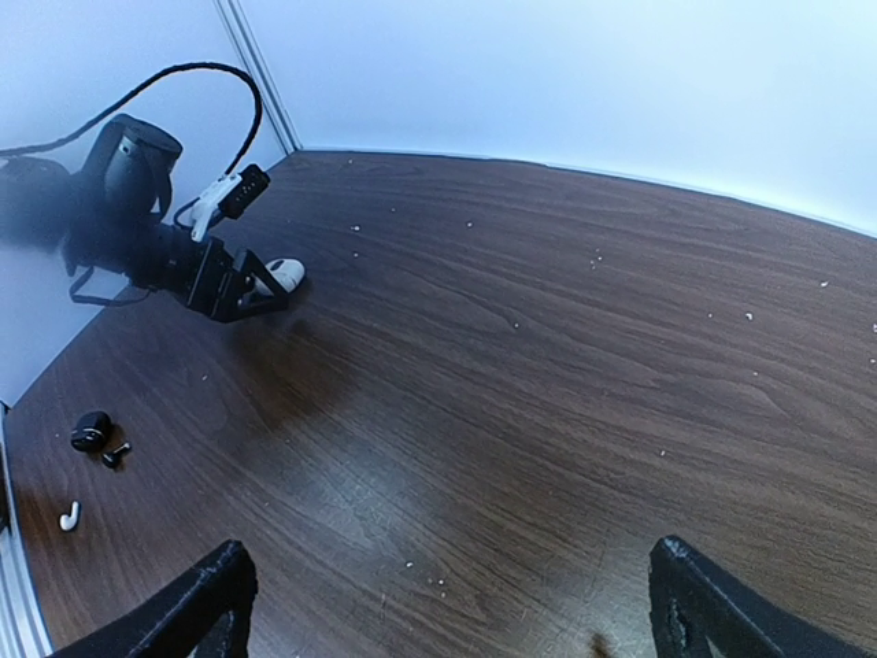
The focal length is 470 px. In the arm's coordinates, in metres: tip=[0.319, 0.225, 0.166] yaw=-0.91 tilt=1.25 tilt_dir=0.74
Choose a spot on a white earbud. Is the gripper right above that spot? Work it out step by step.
White earbud: pixel (69, 521)
Spot straight below the gripper: (529, 650)
Gap right in the image ≈ -0.405 m
Gap up in the image ≈ 0.077 m
Image right, in the arm's axes = (cos(yaw), sin(yaw)) = (cos(-0.91), sin(-0.91)) = (0.614, -0.790)
Image up, in the arm's axes = (-sin(yaw), cos(yaw)) = (0.790, 0.614)
Move = gap right × image right + gap up × image up = -0.405 × (0.614, -0.790) + 0.077 × (0.790, 0.614) = (-0.188, 0.367) m
Target = tip + move = (0.319, 0.225) + (-0.188, 0.367) = (0.131, 0.592) m
Distance to move = √((-0.188)² + 0.367²) = 0.412 m
Lined up (within 0.02 m)? 0.412 ≥ 0.02, so no
